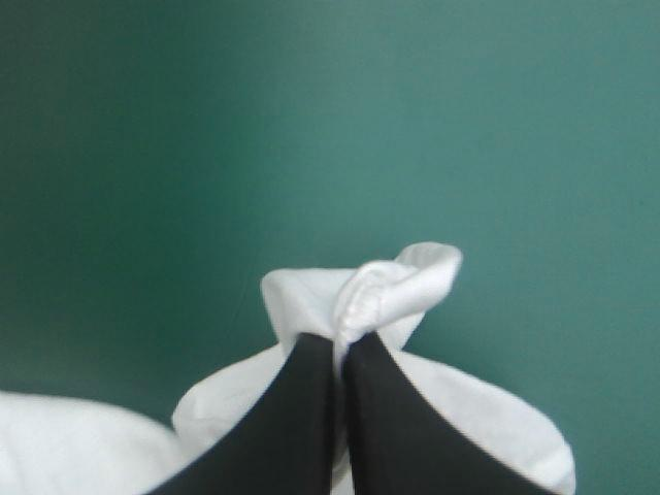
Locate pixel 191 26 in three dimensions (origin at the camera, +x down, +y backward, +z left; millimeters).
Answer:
(-88, -230, 62)

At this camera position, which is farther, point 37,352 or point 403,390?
point 37,352

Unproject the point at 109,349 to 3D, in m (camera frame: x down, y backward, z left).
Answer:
(0.052, -0.211, 0.090)

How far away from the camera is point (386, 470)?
64mm

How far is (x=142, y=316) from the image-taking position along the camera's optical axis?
21.2cm

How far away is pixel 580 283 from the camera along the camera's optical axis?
19.9 centimetres

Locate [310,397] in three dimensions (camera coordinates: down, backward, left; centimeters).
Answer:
(2.9, -8.5, 0.3)

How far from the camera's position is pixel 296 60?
223 mm

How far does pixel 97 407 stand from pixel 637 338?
211mm

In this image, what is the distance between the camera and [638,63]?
0.209 meters

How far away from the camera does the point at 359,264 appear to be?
208mm

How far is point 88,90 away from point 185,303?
106mm

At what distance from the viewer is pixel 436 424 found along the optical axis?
76 millimetres

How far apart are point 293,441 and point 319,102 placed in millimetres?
169

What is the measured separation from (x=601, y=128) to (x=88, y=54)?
22.3 centimetres

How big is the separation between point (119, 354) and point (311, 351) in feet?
0.459

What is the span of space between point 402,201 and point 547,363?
8.3 centimetres

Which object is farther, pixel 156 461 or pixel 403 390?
pixel 156 461

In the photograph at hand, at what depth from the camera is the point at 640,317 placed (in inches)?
7.68

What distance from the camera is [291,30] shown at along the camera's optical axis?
8.86 inches
